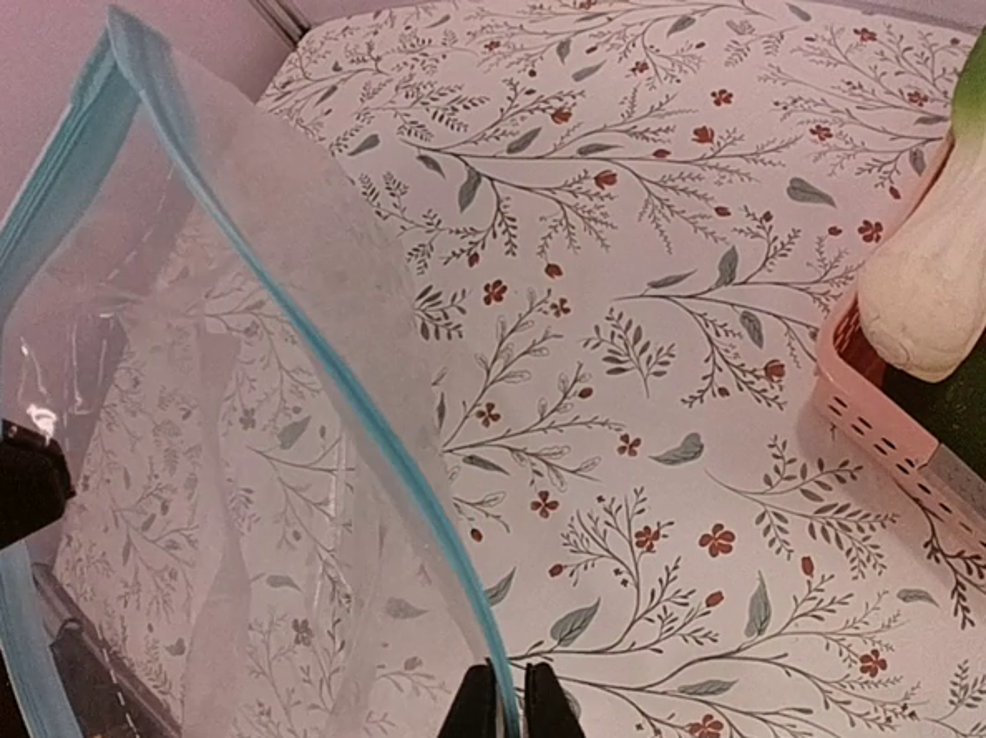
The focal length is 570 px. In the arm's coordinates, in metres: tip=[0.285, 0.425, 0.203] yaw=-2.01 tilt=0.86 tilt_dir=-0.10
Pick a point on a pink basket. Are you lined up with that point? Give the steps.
Pink basket: pixel (850, 398)
Spot straight below the gripper: (646, 620)
Gap right in the image ≈ 0.097 m
Gap up in the image ≈ 0.078 m
Image right, in the arm's axes = (cos(yaw), sin(yaw)) = (cos(-2.01), sin(-2.01)) = (-0.425, -0.905)
Image up, in the arm's axes = (-sin(yaw), cos(yaw)) = (0.905, -0.425)
Move = gap right * image right + gap up * image up = 0.097 * (-0.425, -0.905) + 0.078 * (0.905, -0.425) = (0.029, -0.121) m
Goal = tip + move = (0.285, 0.425) + (0.029, -0.121) = (0.314, 0.304) m
Length of the move = sqrt(0.029^2 + (-0.121)^2) = 0.124 m
Lined up (within 0.02 m)? 0.124 >= 0.02, so no
